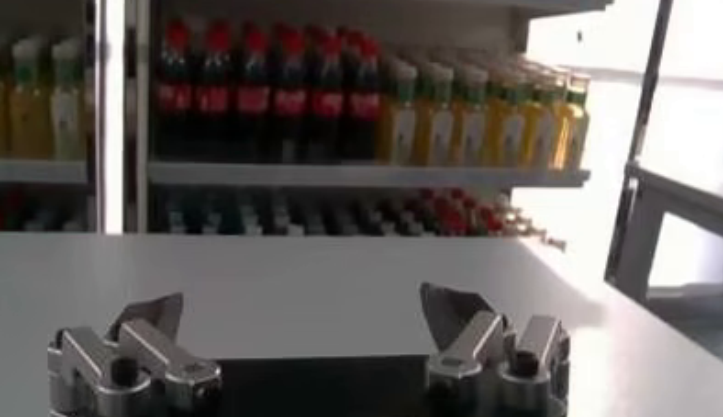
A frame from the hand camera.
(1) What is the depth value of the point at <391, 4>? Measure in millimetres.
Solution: 1455 millimetres
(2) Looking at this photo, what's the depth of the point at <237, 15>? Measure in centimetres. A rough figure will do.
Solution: 136 centimetres
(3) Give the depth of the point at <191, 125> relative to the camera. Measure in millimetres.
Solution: 1089 millimetres
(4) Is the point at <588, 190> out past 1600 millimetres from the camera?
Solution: yes
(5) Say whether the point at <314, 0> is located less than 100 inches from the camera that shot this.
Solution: yes
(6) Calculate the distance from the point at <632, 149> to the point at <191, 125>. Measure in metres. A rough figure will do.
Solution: 0.83 metres
